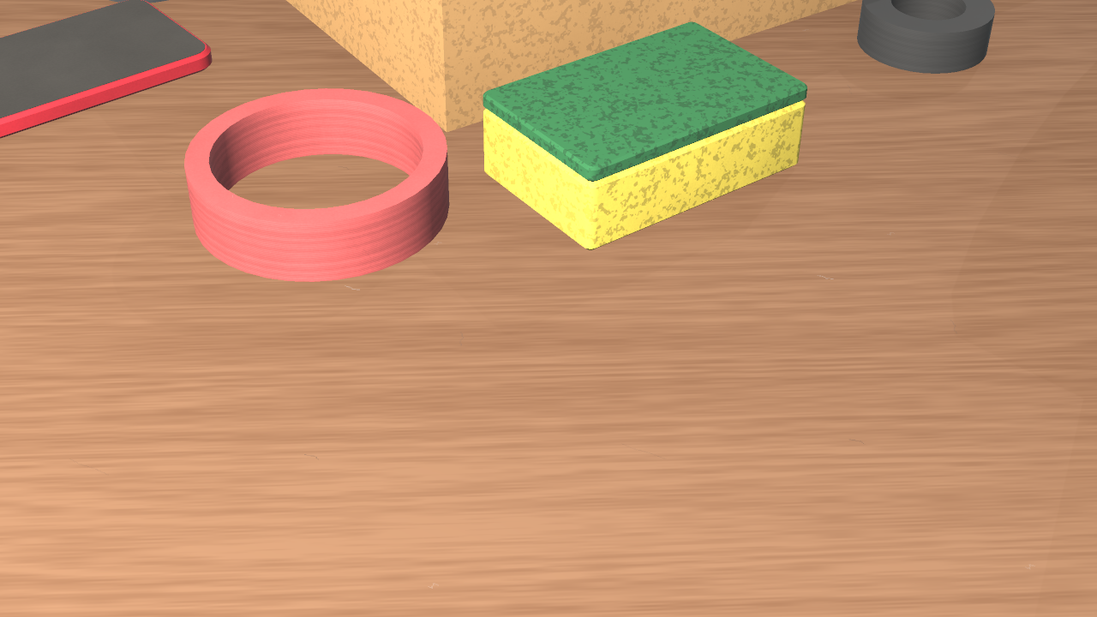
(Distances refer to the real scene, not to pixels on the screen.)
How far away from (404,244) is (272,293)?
48mm

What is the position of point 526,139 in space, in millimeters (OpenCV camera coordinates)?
(-8, -60, 535)

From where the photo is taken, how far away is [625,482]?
435 millimetres

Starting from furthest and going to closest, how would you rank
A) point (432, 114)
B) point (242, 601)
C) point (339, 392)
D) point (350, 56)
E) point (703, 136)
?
point (350, 56) → point (432, 114) → point (703, 136) → point (339, 392) → point (242, 601)

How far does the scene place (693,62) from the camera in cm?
56.9

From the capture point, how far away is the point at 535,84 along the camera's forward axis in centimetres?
55.3

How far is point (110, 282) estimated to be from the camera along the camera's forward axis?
1.678 feet

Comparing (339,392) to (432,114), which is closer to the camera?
(339,392)

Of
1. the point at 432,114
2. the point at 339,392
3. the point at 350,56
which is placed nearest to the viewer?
the point at 339,392

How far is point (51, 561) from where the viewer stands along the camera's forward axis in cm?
40.8

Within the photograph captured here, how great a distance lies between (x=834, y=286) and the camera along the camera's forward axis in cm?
51.3

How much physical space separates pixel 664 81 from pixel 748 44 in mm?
115

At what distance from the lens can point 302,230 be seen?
0.500m

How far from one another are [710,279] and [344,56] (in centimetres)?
21.6

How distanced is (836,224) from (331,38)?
247mm

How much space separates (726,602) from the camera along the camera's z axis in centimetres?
39.8

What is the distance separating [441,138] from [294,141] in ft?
0.216

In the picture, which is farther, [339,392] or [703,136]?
[703,136]

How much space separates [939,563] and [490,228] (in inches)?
8.16

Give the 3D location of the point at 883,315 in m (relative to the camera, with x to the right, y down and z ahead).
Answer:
(0.112, 0.002, 0.500)

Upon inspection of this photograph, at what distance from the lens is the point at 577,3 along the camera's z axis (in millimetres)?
599

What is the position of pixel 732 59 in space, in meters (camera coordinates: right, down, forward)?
(0.070, -0.095, 0.571)
